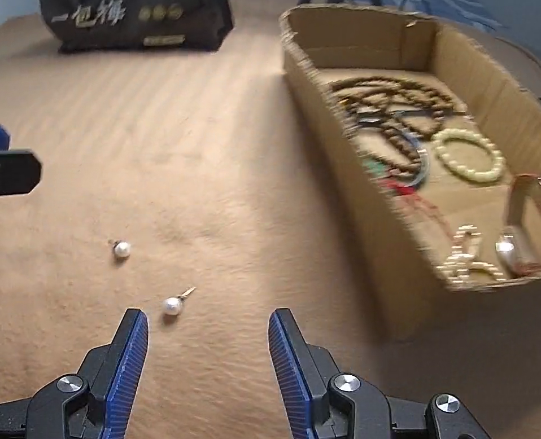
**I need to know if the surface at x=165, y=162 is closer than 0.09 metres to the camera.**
nope

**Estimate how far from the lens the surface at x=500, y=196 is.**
I'd say 0.209 metres.

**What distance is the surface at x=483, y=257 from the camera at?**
It's roughly 0.176 metres from the lens.

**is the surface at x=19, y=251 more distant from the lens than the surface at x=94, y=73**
nope

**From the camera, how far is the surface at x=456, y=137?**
About 0.244 metres.

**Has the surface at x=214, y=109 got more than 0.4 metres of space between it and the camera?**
nope

